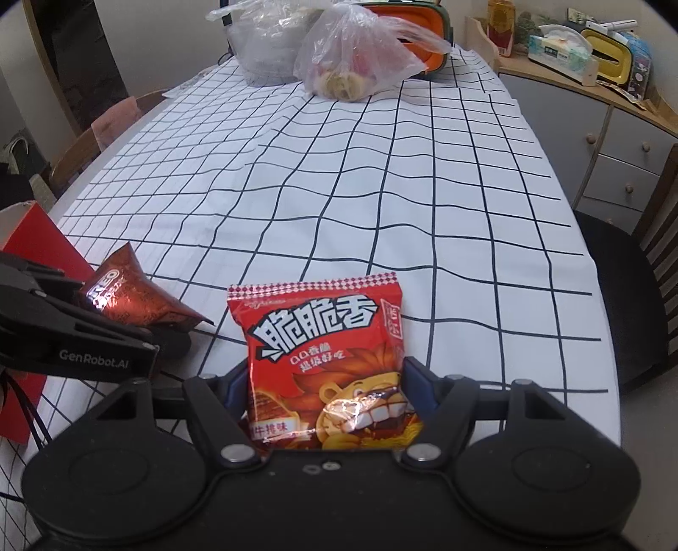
Can you tell how far the red crisp bag seen at (326, 356) is from the camera?
130 mm
Can you tell how far the grid-checked tablecloth seen at (339, 191) is from the camera?
278 mm
Can you tell how far the point at (560, 396) is from the camera?
148 mm
Can you tell how far the point at (270, 199) is from the camera?
283 mm
Can you tell how far the point at (104, 333) is from the camera?
105 mm
Can you tell how far the point at (238, 178) is from the camera?
310 mm
Which would the camera see as farther away: the point at (106, 304) or the point at (462, 268)?
The point at (462, 268)
Please report the distance between the lens and the point at (104, 171).
421 mm
